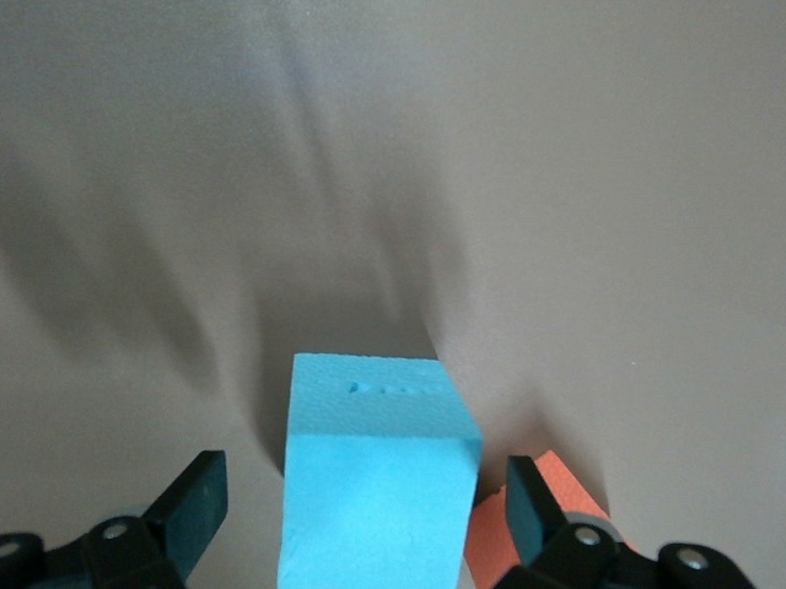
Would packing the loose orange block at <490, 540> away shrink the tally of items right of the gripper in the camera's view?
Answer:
yes
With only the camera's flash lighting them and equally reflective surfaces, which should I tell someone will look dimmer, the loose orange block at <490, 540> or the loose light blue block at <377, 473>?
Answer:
the loose orange block
